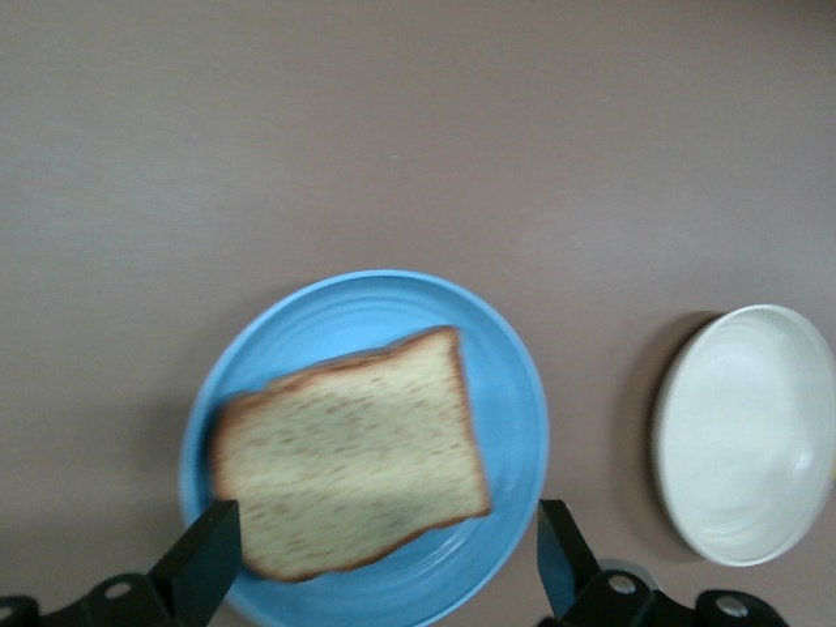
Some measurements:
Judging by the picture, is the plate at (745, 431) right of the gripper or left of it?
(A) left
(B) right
B
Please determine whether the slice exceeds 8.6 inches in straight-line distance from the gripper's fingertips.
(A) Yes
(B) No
B
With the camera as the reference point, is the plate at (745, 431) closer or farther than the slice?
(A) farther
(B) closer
A
